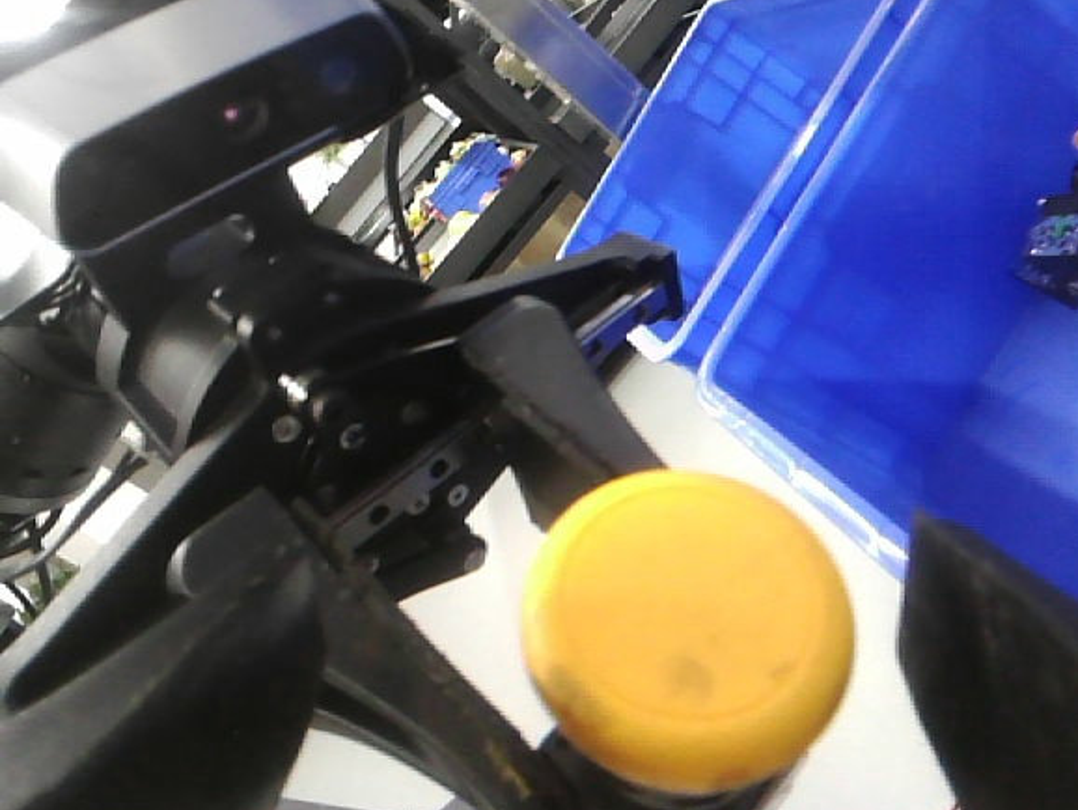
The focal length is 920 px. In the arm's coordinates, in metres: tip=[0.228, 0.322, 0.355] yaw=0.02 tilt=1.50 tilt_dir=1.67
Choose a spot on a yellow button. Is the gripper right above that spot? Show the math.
Yellow button: at (691, 626)
Where the gripper would land: (614, 600)
Error right in the image ≈ 0.012 m
Error up in the image ≈ -0.012 m
Image right, in the arm's axes = (cos(yaw), sin(yaw)) = (cos(0.02), sin(0.02)) = (1.000, 0.020)
Image up, in the arm's axes = (-sin(yaw), cos(yaw)) = (-0.020, 1.000)
Move = error right × image right + error up × image up = 0.012 × (1.000, 0.020) + (-0.012) × (-0.020, 1.000) = (0.012, -0.012) m
Target = tip + move = (0.228, 0.322) + (0.012, -0.012) = (0.240, 0.310) m
Length of the move = √(0.012² + (-0.012)²) = 0.017 m
Lined up (within 0.02 m)? 0.017 < 0.02, so yes
